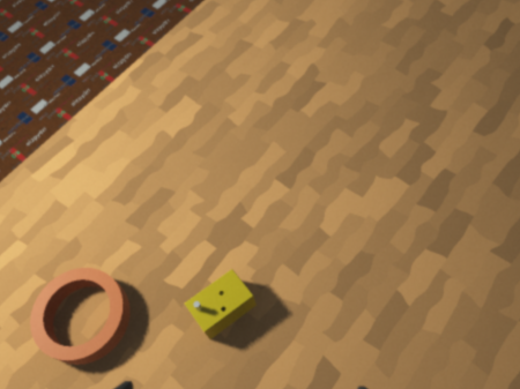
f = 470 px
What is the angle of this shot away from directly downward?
around 31°
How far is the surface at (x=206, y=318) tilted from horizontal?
around 0°
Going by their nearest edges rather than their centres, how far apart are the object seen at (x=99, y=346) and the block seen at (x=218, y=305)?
around 0.071 meters
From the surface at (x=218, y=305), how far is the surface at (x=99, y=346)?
around 0.134 meters
